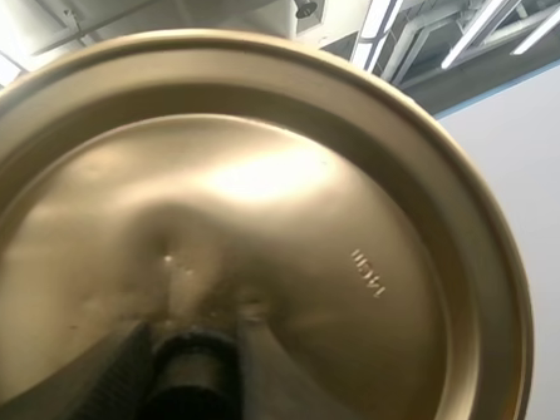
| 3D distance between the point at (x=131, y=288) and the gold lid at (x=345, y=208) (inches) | 2.8 |
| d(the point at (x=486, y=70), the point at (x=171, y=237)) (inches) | 218.1 |
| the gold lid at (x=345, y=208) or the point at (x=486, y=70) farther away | point at (x=486, y=70) |
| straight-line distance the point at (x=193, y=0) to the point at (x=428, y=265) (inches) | 93.5 |
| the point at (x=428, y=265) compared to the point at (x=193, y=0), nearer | point at (x=428, y=265) |
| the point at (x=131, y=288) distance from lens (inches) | 5.9 |
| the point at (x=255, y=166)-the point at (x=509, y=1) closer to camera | point at (x=255, y=166) |
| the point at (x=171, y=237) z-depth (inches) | 5.9 |
